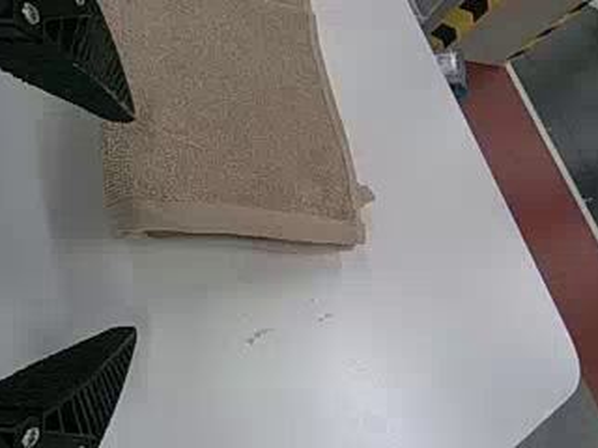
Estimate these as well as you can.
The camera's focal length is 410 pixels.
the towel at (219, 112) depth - 258 millimeters.
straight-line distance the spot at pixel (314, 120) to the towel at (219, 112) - 77 millimeters.
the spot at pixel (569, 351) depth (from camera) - 388 millimeters.
